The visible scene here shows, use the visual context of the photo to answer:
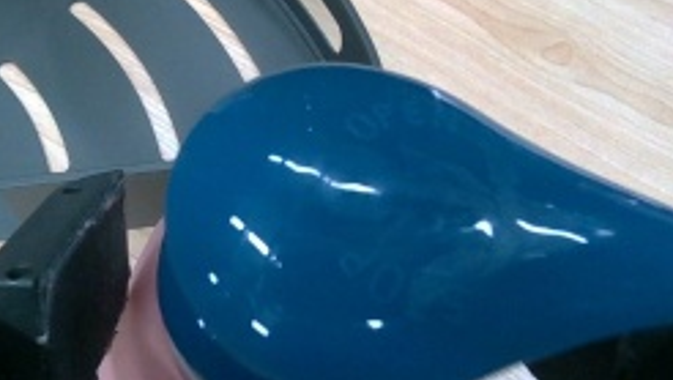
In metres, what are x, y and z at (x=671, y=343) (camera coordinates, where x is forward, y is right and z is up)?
(0.081, 0.041, -0.019)

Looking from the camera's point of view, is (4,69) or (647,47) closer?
(4,69)

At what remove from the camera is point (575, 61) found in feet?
0.880

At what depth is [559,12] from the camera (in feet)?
0.917

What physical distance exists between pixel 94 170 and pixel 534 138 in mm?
169

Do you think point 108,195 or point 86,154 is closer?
point 108,195

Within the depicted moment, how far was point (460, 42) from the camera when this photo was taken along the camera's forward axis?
26.2cm

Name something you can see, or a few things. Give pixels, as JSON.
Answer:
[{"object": "glossy blue flip cap", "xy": [381, 258]}]

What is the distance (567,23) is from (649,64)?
0.123 ft

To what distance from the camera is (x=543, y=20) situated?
0.904 feet

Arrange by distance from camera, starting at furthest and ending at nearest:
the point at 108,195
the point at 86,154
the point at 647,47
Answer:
the point at 647,47, the point at 86,154, the point at 108,195

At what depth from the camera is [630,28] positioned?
0.283 metres

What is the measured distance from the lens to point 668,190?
0.810 ft

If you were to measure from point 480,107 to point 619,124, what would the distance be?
0.187ft

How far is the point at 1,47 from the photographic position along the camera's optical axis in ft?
0.715

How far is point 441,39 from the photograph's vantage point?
261 millimetres

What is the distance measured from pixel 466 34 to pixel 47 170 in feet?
0.590

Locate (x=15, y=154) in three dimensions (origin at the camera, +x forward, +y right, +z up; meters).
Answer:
(0.200, -0.116, 0.013)
